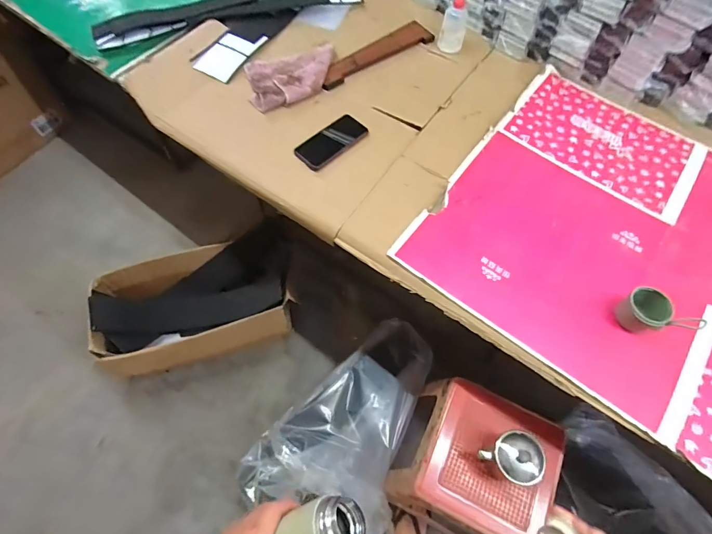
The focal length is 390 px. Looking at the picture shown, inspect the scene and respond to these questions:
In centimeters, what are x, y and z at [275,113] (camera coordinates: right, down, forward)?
(-19.1, -36.3, 92.1)

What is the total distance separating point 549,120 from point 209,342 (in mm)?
1053

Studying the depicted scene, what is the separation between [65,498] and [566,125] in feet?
5.55

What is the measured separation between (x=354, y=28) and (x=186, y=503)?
1438 millimetres

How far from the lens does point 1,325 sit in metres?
1.33

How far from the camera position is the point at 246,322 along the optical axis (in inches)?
43.46

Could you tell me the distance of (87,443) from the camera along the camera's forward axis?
1203mm

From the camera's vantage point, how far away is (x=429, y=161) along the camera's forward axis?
2.811ft

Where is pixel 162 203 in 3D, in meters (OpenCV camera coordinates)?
(-0.868, -0.283, 1.749)

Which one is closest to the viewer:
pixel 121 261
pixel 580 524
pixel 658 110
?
pixel 580 524

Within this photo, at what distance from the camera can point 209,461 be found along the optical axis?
1190mm

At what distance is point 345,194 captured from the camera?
2.779ft

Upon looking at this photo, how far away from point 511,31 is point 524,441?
963 mm

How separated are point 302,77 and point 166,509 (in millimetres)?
1257

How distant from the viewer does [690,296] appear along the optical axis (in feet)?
2.40

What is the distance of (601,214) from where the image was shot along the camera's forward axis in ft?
2.62

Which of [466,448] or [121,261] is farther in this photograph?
[121,261]

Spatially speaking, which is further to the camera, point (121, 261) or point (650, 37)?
point (121, 261)

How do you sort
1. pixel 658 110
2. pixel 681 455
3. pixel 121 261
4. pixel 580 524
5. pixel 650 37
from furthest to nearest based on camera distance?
1. pixel 121 261
2. pixel 658 110
3. pixel 650 37
4. pixel 681 455
5. pixel 580 524

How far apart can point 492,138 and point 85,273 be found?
1513 mm

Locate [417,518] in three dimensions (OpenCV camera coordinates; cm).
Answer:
(17.2, 70.9, 109.8)

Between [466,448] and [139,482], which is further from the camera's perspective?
[139,482]

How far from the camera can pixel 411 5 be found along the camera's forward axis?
3.688 ft
